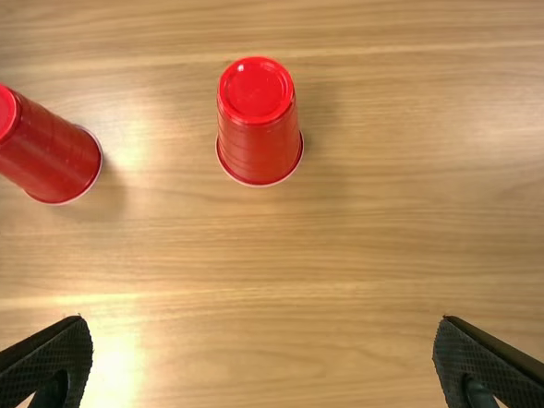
Q1. Can you estimate how far the inverted red cup at (259, 121) is from the counter at (387, 222), in cm?
A1. around 18.4 cm

Q2. What is the Euclidean distance between pixel (435, 318) and pixel (446, 59), in cm?
A2. around 29.5 cm

Q3. Looking at this photo, is the inverted red cup at (259, 121) farther from the camera than the counter at (387, 222)? Reply YES or NO.
A3. NO

Q4. Tell me the distance between pixel (462, 73) and pixel (214, 329). In cm, please.
A4. around 39.8 cm

Q5. In terms of depth, which comes first from the camera: pixel (214, 329) or pixel (446, 59)?
A5. pixel (214, 329)

Q6. From the camera, how far is pixel (461, 276), in cm?
A6. around 36.6 cm

Q7. Does the gap between the lens and pixel (383, 2) exceed 20 cm? Reply YES or NO.
A7. YES

Q8. I need the actual distance from pixel (383, 2) to pixel (461, 276), not the on-screen one. In cm, please.
A8. around 33.7 cm

